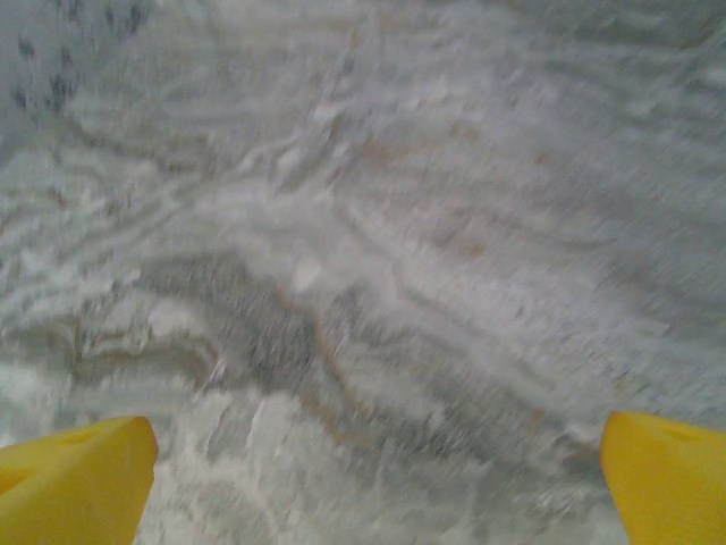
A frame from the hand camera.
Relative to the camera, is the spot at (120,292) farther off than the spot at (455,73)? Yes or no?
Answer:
No.
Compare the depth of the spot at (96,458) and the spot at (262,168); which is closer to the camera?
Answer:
spot at (96,458)
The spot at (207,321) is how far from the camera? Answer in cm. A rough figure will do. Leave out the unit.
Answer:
17
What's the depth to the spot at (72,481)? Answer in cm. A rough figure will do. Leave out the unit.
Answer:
7
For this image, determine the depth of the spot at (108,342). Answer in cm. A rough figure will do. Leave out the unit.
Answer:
16
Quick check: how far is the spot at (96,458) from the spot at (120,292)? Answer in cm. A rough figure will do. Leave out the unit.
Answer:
12
